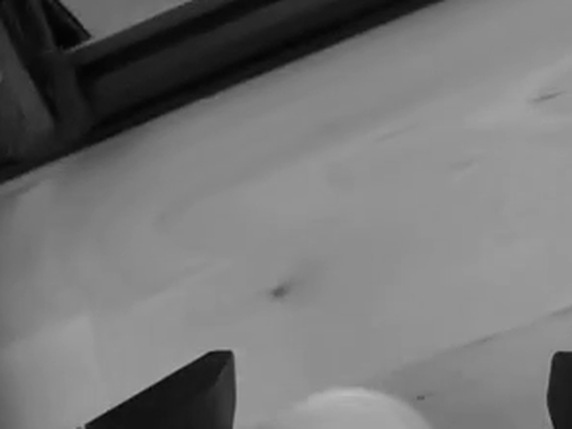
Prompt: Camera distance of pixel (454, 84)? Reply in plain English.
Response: The distance from the camera to pixel (454, 84) comes out to 19.3 cm.

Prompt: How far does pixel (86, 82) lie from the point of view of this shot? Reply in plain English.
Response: The depth of pixel (86, 82) is 19.7 cm.

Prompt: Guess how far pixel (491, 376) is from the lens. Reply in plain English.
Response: The camera sees pixel (491, 376) at a depth of 16.3 cm.

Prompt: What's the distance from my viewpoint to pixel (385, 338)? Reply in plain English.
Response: Pixel (385, 338) appears at a camera distance of 17.2 cm.

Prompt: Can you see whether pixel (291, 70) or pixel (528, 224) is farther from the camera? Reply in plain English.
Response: In this photo, of pixel (291, 70) and pixel (528, 224), the more distant one is pixel (291, 70).

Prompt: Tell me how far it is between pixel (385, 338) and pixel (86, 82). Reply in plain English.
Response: Measured point to point, pixel (385, 338) and pixel (86, 82) are 11.8 cm apart.

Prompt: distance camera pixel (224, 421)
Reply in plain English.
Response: Pixel (224, 421) appears at a camera distance of 9.9 cm.

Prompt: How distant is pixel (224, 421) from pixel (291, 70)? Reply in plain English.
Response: In the real scene, pixel (291, 70) and pixel (224, 421) are separated by 13.4 cm, point to point.

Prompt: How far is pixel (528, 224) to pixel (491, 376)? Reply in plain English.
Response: Pixel (528, 224) and pixel (491, 376) are 4.4 cm apart.

